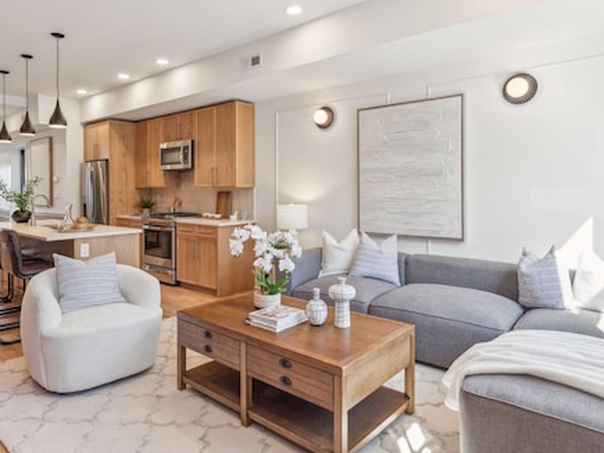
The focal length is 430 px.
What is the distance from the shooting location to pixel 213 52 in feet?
14.7

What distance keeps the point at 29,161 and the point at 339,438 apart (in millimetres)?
8209

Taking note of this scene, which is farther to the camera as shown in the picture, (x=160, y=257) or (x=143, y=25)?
(x=160, y=257)

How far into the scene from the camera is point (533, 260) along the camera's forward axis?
3.24m

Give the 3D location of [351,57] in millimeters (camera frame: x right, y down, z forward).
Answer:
(417, -1440, 3624)

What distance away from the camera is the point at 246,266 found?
5.33m

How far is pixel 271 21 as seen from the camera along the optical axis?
372 cm

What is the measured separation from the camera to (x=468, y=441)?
2.02m

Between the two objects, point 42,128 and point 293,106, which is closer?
point 293,106

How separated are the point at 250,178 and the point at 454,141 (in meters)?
2.57

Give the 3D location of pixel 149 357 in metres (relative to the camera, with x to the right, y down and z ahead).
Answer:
(-1.06, 0.90, 2.92)

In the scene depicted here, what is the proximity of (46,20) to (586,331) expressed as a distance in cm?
476

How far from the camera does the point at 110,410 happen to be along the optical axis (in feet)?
8.03

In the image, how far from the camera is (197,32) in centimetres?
395

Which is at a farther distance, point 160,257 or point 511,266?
point 160,257

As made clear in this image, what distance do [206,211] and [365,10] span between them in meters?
3.58

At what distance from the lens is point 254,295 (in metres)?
2.76

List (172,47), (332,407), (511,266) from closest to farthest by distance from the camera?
1. (332,407)
2. (511,266)
3. (172,47)

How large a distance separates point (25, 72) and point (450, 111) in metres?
5.17

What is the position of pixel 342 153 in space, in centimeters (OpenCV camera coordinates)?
(43, -80, 466)

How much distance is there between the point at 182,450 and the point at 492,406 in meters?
1.46

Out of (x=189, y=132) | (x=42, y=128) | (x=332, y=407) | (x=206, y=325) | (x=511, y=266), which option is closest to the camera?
(x=332, y=407)

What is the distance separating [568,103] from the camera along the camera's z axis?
3.37 meters
